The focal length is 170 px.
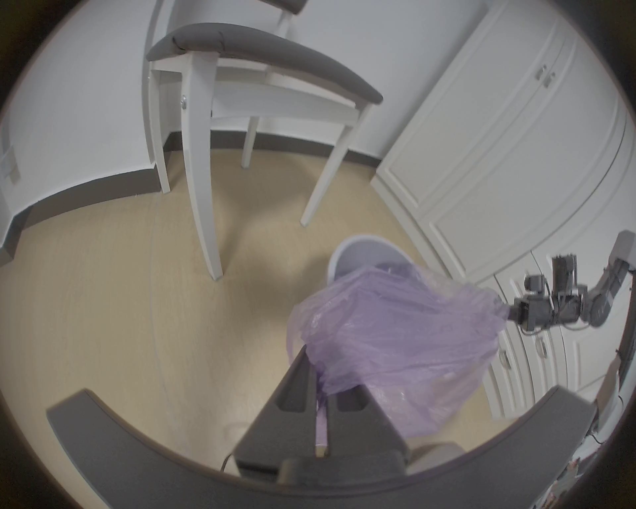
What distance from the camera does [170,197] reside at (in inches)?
17.31

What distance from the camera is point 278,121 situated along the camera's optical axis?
2.204ft

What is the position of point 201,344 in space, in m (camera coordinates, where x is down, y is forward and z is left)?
(0.190, 0.298, 0.243)

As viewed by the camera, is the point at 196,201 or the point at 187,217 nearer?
the point at 196,201

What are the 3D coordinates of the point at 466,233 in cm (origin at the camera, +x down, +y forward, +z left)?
(-9.5, 59.1, -65.0)

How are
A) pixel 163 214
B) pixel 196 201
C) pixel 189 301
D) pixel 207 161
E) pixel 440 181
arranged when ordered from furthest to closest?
pixel 440 181 → pixel 163 214 → pixel 189 301 → pixel 196 201 → pixel 207 161

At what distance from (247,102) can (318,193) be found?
0.361 meters

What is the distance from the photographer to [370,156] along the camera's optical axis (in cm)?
108.3

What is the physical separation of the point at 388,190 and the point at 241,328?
38.32 inches

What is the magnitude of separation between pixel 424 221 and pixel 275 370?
2.845 ft

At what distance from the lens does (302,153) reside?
881 mm

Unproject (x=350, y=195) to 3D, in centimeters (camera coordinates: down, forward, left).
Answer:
(-30.7, 83.7, -17.5)

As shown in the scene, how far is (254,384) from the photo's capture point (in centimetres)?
29.7

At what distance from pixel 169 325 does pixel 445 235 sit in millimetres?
1028

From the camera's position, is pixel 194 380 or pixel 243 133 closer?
pixel 194 380

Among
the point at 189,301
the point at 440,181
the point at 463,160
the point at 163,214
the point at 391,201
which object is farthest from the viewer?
the point at 391,201

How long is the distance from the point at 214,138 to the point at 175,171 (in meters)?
0.237

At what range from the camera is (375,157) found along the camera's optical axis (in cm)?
111.0

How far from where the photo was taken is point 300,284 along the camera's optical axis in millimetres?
472

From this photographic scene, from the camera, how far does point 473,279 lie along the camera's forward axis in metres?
0.582

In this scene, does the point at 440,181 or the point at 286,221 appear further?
the point at 440,181

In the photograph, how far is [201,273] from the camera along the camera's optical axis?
37.7 centimetres

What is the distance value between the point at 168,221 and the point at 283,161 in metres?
0.588
